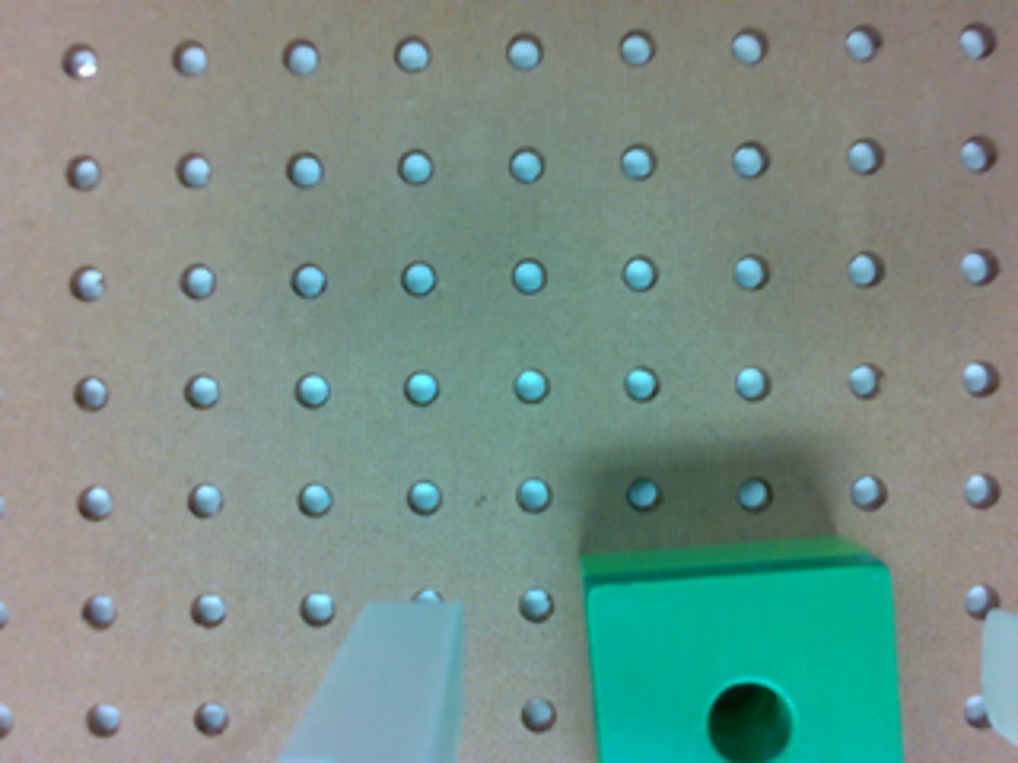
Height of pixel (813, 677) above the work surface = 3.1 centimeters.
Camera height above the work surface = 22.4 centimeters.
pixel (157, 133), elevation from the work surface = 0.0 centimeters.
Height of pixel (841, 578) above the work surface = 3.1 centimeters.
